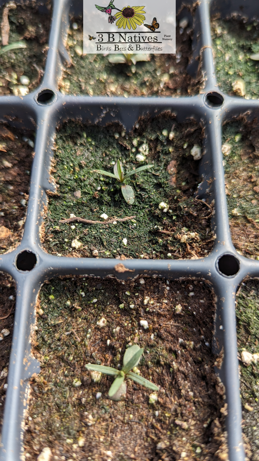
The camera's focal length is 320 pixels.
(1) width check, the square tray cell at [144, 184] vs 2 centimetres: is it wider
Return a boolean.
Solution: True
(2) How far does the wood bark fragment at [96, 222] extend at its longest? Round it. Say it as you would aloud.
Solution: Two centimetres.
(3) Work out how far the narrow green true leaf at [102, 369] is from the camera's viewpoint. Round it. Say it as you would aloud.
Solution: Seven centimetres.
